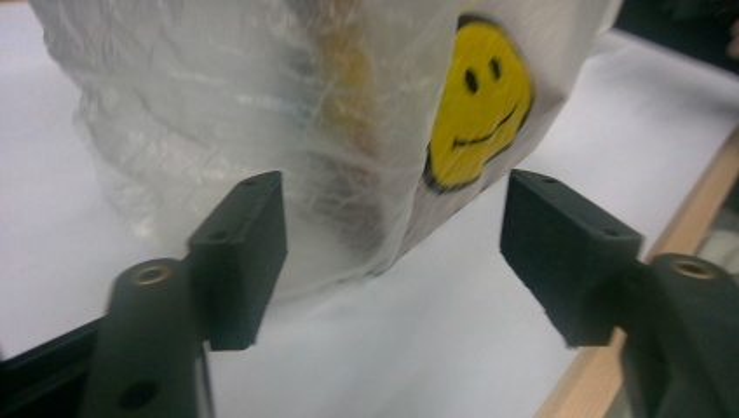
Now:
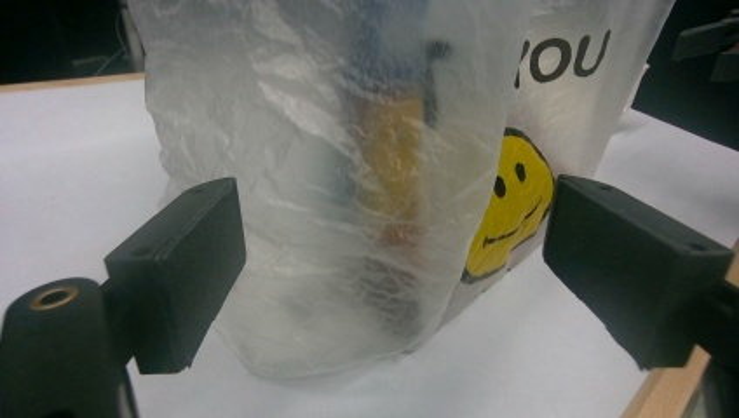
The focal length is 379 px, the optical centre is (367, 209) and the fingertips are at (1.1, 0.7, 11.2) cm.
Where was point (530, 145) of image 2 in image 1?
[508, 40]
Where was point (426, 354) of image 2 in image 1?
[394, 277]
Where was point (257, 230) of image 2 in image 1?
[176, 126]
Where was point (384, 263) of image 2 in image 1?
[331, 158]
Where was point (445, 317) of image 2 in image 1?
[412, 232]
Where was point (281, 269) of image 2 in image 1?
[210, 173]
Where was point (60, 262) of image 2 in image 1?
out of view
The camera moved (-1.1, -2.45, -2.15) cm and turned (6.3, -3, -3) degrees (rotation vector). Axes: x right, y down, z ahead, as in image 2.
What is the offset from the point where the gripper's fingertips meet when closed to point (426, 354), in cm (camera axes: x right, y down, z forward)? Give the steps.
Match in image 1: (394, 277)
Lens distortion: small
With the camera's turn undone = (394, 277) rotated by (-6.3, 3, 3) degrees = (410, 323)
Parallax in y = 323 - 354 = -31 px
Pixels from centre = 323 - 209 = 114 px
Depth = (focal length * move down - pixels from centre * move ahead) / parallax = (379 * (-2.45) - 114 * (-2.15)) / (-31) = (-928.55 - (-245.1)) / (-31) = -683.45 / (-31) = 22.0 cm
Right of the camera = (x - centre x) * depth / focal length = (426 - 367) * 22.0 / 379 = 3.4 cm
Down from the camera = (y - centre y) * depth / focal length = (354 - 209) * 22.0 / 379 = 8.4 cm
From the fingertips = (right, down, depth) - fingertips = (3.4, 8.4, 22.0) - (1.1, 0.7, 11.2) = (2.3, 7.7, 10.8) cm
Would closing now pinch that exact spot? no
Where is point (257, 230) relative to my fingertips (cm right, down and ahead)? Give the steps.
Match in image 1: (176, 126)
Lens distortion: small
With the camera's turn undone = (176, 126) rotated by (-6.3, 3, 3) degrees = (207, 161)
Parallax in y = 161 - 230 = -69 px
Pixels from centre = 161 - 209 = -48 px
Depth = (focal length * move down - pixels from centre * move ahead) / parallax = (379 * (-2.45) - (-48) * (-2.15)) / (-69) = (-928.55 - 103.2) / (-69) = -1031.75 / (-69) = 15.0 cm
Right of the camera = (x - centre x) * depth / focal length = (257 - 367) * 15.0 / 379 = -4.4 cm
Down from the camera = (y - centre y) * depth / focal length = (230 - 209) * 15.0 / 379 = 0.8 cm
From the fingertips = (right, down, depth) - fingertips = (-4.4, 0.8, 15.0) - (1.1, 0.7, 11.2) = (-5.5, 0.1, 3.8) cm
Would closing now pinch that exact spot? no
